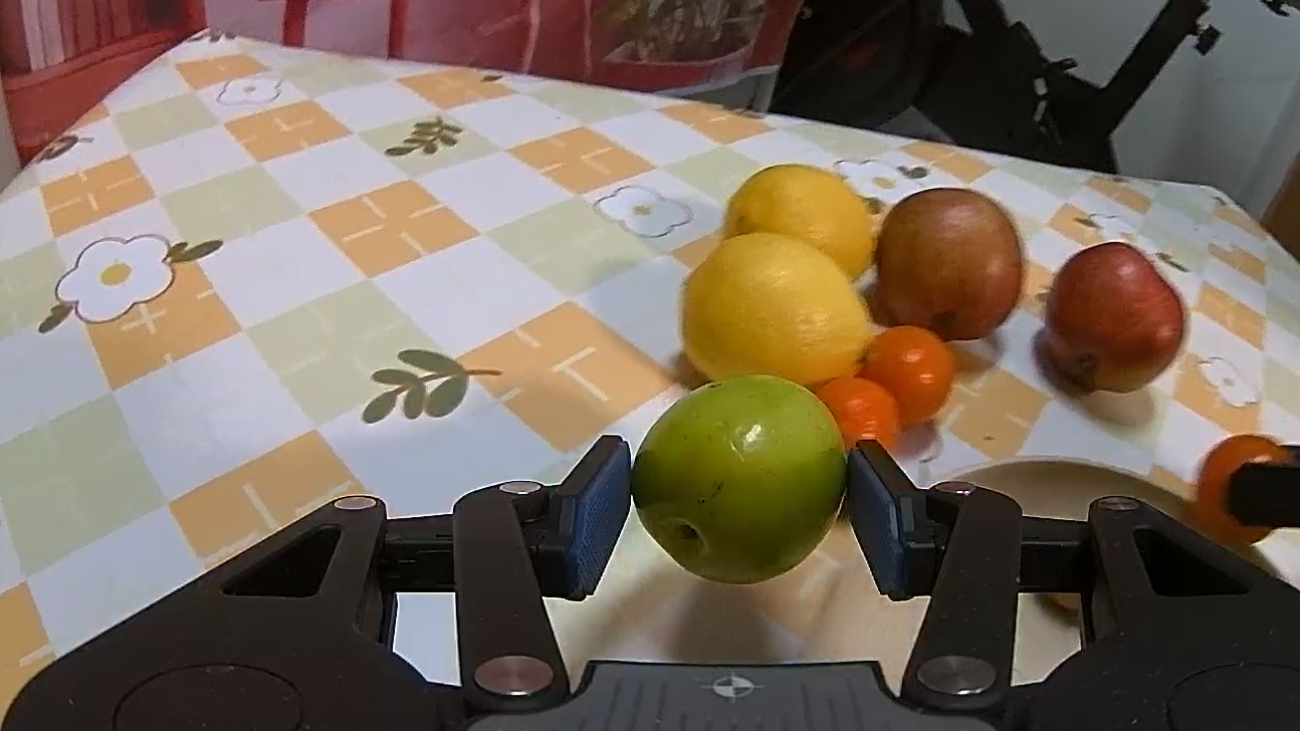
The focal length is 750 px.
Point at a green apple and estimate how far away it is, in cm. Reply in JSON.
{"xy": [740, 470], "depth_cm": 13.9}
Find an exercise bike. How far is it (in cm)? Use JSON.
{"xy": [875, 49], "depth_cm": 136.6}
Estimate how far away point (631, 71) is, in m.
1.094
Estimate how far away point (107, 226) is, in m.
0.242
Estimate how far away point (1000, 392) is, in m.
0.300
